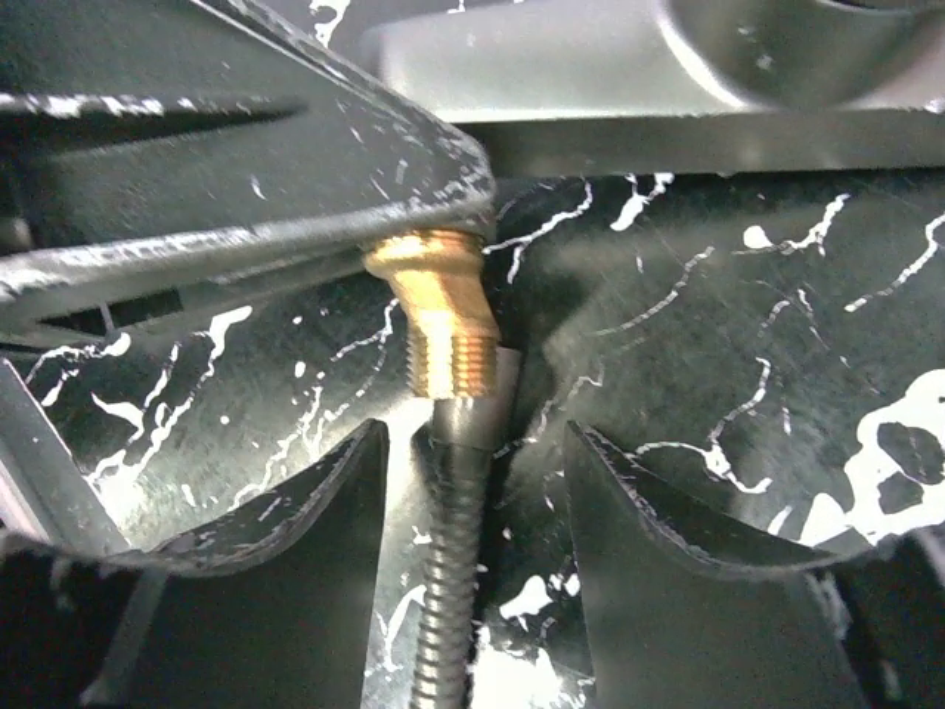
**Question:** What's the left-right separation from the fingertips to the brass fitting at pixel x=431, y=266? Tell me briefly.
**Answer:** Best guess: 0.7 cm to the left.

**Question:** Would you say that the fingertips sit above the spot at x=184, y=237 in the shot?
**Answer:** No.

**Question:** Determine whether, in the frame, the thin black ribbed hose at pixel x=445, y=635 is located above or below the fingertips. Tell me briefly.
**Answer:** In the frame, the thin black ribbed hose at pixel x=445, y=635 is below the fingertips.

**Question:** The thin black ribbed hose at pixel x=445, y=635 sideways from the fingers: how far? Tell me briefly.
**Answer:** Close to 0.7 cm to the left.

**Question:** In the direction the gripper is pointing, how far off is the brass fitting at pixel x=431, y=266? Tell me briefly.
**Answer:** Close to 0.5 cm.

